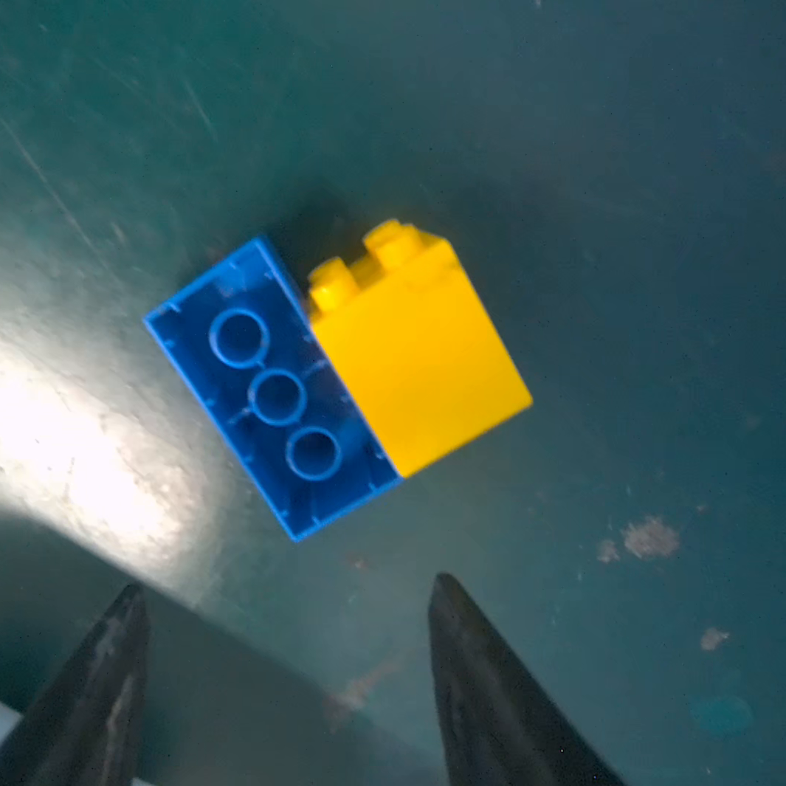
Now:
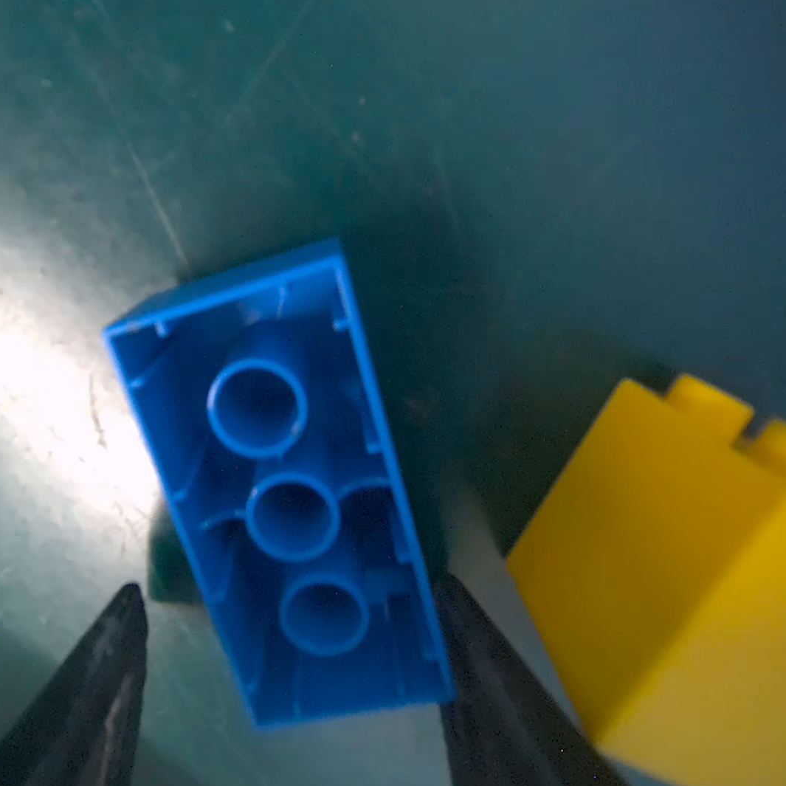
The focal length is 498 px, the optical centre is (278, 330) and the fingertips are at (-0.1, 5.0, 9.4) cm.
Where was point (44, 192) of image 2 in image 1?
out of view
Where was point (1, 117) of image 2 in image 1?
out of view
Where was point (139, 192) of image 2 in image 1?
[9, 143]
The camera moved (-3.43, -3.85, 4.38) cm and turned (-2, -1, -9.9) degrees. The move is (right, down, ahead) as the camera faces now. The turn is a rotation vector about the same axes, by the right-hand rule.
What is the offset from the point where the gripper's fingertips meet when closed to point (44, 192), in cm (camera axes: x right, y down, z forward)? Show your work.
In image 1: out of view, so can't triangulate
Depth ≈ 8.2 cm
Right of the camera ≈ -3.9 cm
Down from the camera ≈ -2.1 cm
From the fingertips = (right, down, depth) - fingertips = (-3.9, -2.1, 8.2) - (-0.1, 5.0, 9.4) = (-3.8, -7.1, -1.2) cm
If I closed now, would that point be between the fingertips? no
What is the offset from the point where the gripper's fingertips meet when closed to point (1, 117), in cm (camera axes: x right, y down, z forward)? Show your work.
In image 1: out of view, so can't triangulate
Depth ≈ 8.0 cm
Right of the camera ≈ -4.4 cm
Down from the camera ≈ -3.2 cm
From the fingertips = (right, down, depth) - fingertips = (-4.4, -3.2, 8.0) - (-0.1, 5.0, 9.4) = (-4.3, -8.2, -1.4) cm
If I closed now, would that point be between the fingertips? no
